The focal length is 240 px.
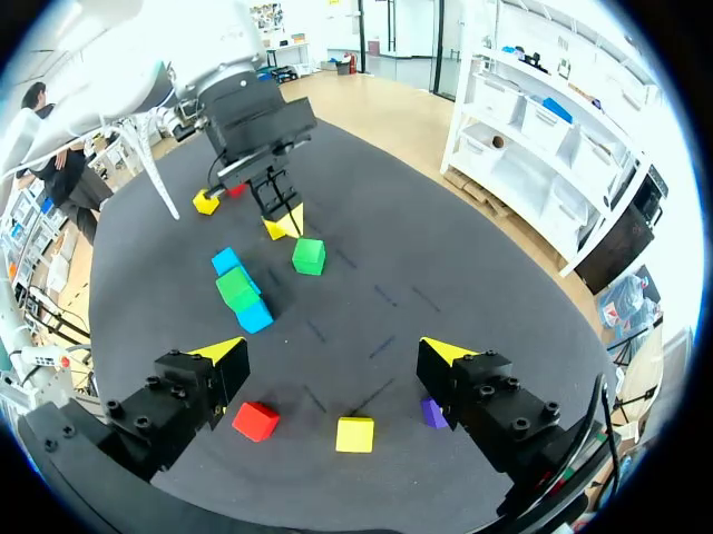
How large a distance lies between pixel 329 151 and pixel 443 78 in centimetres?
336.2

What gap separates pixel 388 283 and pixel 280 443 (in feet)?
0.706

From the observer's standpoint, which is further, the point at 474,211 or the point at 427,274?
the point at 474,211

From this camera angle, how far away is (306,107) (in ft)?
0.531

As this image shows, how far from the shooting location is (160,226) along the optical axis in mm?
351

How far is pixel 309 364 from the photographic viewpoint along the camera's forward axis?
0.729 ft

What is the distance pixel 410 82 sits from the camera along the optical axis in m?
2.735

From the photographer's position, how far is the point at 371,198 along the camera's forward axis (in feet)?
1.136

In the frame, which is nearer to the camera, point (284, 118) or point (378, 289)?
point (284, 118)

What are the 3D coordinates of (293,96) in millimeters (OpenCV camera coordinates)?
(-636, -2216, 2606)

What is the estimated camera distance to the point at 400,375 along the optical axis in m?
0.211

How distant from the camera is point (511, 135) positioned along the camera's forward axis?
88.9 centimetres

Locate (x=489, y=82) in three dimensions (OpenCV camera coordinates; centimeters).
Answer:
(78.9, -93.2, 78.7)

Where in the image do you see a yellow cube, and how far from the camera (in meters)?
(354, 434), 0.157 meters

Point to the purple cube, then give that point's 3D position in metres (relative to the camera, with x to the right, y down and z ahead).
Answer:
(432, 413), at (0.080, 0.135, 0.161)

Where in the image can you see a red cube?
(256, 419)

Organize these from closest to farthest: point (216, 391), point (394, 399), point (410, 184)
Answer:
point (216, 391) < point (394, 399) < point (410, 184)

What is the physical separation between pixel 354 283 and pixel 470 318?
144 mm

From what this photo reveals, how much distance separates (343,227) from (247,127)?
0.196 m

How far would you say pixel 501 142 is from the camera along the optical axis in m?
0.955
